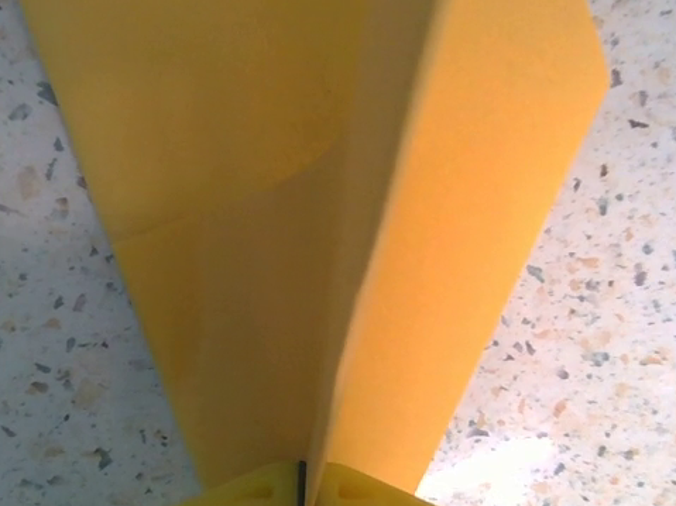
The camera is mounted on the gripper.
- how far to the paper at (271, 167) from the fingertips
(in cm) Roughly is fine. Digits only.
= 6
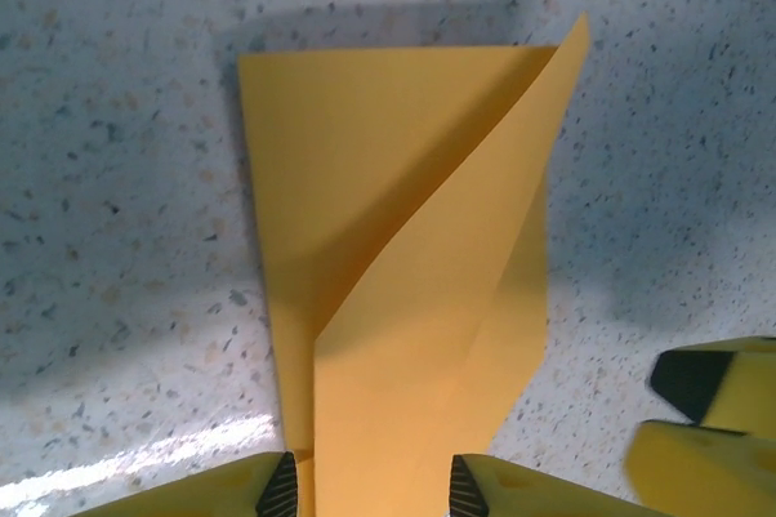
- how far to the paper at (405, 308) from the fingertips
(in cm) Roughly is fine. Digits only.
= 4
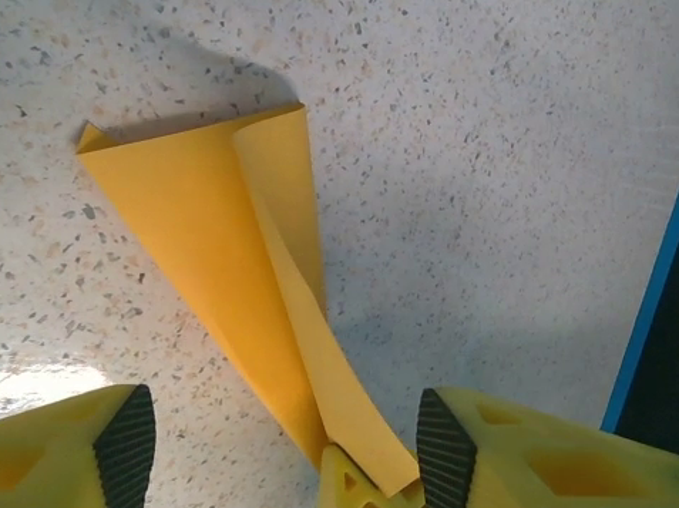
- how far to the plane at (228, 246) from the fingertips
(in cm) Roughly is fine. Digits only.
= 10
